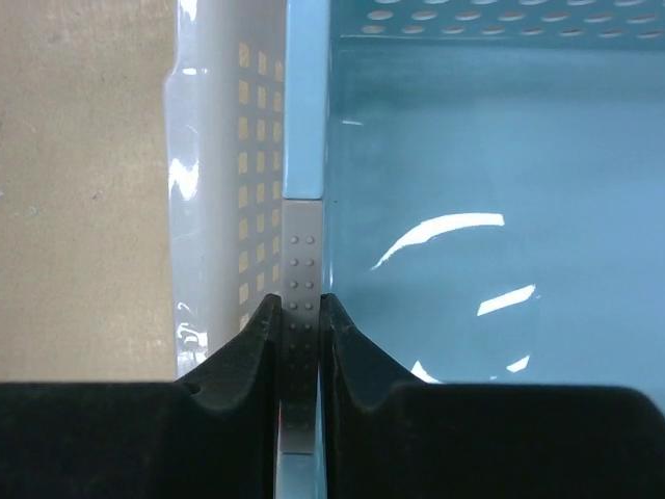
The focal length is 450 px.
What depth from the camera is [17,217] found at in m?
0.231

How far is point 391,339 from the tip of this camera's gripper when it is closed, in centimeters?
9.4

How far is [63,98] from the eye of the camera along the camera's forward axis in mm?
219

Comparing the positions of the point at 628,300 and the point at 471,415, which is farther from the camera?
the point at 628,300

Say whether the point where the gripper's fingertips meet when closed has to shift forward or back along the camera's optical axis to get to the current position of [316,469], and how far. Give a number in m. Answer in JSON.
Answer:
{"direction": "back", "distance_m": 0.021}

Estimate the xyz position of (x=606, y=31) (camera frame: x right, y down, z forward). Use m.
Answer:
(0.110, -0.088, 0.189)

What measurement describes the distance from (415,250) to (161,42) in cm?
15.9

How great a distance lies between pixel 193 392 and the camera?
70 mm

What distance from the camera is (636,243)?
0.738ft

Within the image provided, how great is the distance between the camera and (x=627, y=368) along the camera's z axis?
23.4 centimetres

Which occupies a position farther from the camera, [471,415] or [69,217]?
[69,217]

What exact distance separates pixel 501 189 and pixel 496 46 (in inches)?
2.54

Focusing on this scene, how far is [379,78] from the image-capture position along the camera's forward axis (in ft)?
0.692

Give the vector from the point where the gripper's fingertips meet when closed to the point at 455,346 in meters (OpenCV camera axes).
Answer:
(0.073, 0.031, 0.082)

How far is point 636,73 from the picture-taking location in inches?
8.37

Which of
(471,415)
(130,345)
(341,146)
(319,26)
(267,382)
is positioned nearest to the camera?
(471,415)

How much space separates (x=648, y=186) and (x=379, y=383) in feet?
0.680

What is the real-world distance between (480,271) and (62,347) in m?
0.232

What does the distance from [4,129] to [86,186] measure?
51mm

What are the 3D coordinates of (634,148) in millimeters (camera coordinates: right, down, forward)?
(140, -47, 218)

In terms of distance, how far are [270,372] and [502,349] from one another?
0.580 ft

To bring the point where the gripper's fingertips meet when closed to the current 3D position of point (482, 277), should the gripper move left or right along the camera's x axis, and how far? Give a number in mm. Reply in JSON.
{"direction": "right", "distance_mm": 84}

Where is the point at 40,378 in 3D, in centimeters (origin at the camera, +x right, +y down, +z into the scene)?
(-17.1, 7.6, 25.0)

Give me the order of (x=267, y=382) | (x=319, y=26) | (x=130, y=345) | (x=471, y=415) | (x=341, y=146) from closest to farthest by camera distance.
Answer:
(x=471, y=415)
(x=267, y=382)
(x=319, y=26)
(x=341, y=146)
(x=130, y=345)

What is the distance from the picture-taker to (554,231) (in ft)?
0.734

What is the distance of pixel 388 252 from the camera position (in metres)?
0.224
